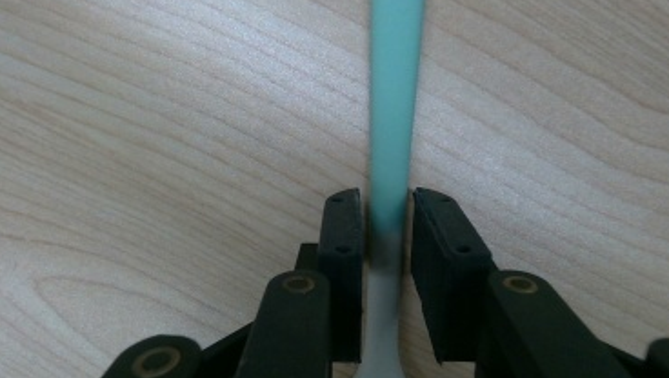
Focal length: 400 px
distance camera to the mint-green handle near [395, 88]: 10.5 cm
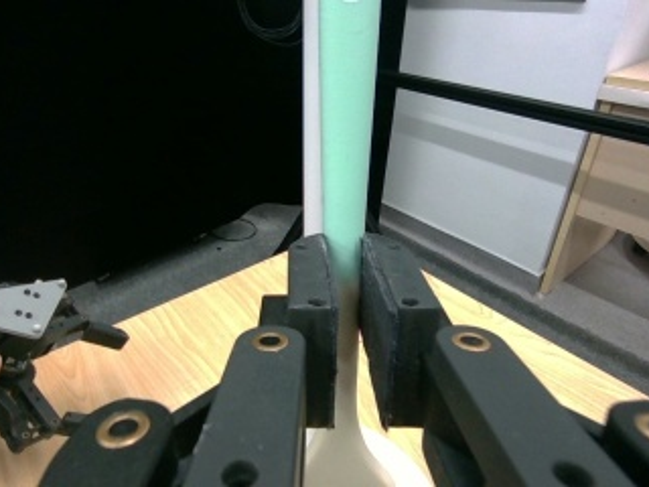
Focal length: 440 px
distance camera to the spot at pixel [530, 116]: 107.4 cm
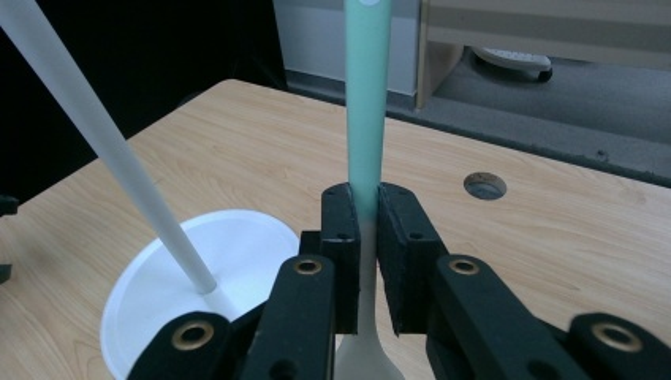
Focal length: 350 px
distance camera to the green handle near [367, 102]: 8.6 cm
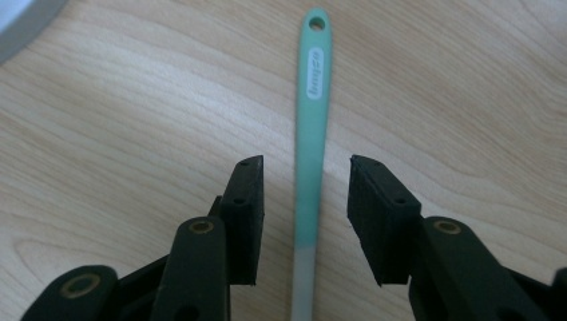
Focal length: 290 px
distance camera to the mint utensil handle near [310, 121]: 13.2 cm
